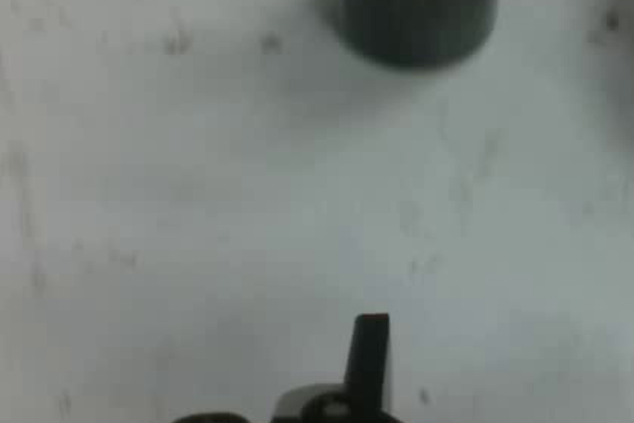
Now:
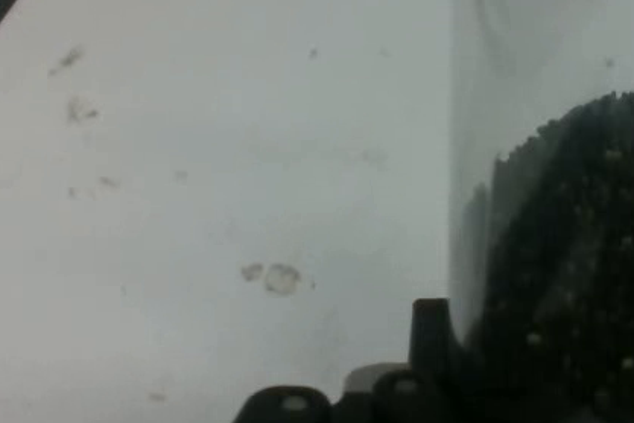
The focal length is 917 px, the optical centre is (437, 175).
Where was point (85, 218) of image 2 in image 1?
out of view
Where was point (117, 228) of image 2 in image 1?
out of view
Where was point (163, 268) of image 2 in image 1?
out of view
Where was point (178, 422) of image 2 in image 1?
out of view
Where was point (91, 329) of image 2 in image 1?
out of view
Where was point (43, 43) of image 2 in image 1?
out of view
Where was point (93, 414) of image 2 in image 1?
out of view
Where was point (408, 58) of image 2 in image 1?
out of view
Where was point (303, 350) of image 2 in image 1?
out of view
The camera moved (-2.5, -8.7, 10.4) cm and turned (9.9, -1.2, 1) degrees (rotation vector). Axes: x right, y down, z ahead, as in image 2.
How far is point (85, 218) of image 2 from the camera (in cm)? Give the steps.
Match in image 1: out of view, so can't triangulate
Depth by eye ~ 33.4 cm
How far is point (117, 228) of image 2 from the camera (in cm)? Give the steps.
Match in image 1: out of view, so can't triangulate
Depth by eye ~ 33.0 cm
